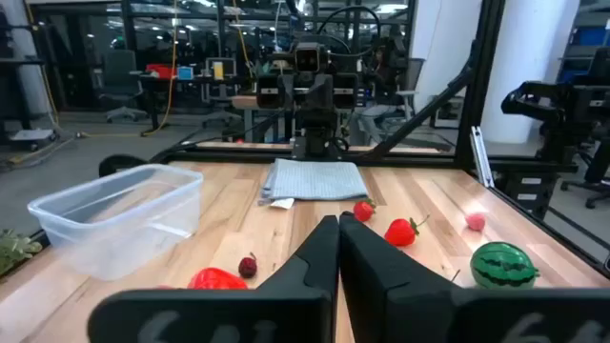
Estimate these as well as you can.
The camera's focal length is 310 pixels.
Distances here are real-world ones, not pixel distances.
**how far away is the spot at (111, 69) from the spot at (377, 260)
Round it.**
551 centimetres

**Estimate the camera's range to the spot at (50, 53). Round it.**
444 centimetres

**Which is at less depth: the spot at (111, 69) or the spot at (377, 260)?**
the spot at (377, 260)

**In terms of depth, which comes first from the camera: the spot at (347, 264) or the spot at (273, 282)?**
the spot at (273, 282)

